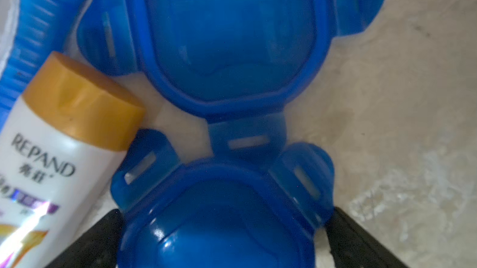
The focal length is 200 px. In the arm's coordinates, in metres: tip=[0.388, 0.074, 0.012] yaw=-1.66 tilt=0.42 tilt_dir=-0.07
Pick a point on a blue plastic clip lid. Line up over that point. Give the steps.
Blue plastic clip lid: at (217, 253)
Where the gripper would land: (224, 220)
Error right in the image ≈ -0.002 m
Error up in the image ≈ -0.002 m
Image right, in the arm's axes = (cos(yaw), sin(yaw)) = (cos(-1.66), sin(-1.66)) = (-0.089, -0.996)
Image up, in the arm's axes = (-sin(yaw), cos(yaw)) = (0.996, -0.089)
Move = error right × image right + error up × image up = -0.002 × (-0.089, -0.996) + (-0.002) × (0.996, -0.089) = (-0.002, 0.002) m
New position = tip + move = (0.388, 0.074) + (-0.002, 0.002) = (0.386, 0.076) m
Length of the move = √((-0.002)² + 0.002²) = 0.003 m
Lined up already (within 0.02 m)? 0.003 < 0.02, so yes
